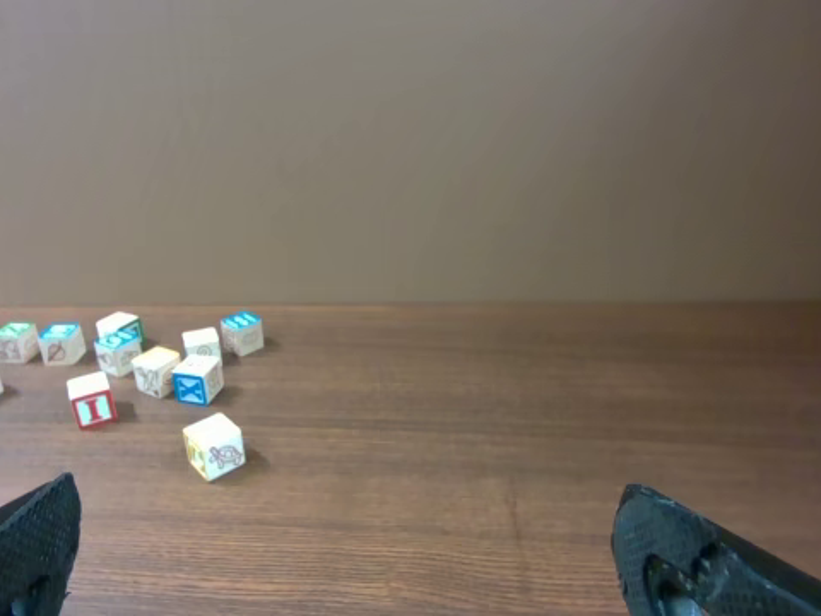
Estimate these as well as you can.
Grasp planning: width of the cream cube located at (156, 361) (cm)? 3.6 cm
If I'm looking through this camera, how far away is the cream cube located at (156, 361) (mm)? The depth is 472 mm.
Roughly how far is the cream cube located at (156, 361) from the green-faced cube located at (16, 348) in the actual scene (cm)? 17.0 cm
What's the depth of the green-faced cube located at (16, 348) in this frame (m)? Somewhere near 0.533 m.
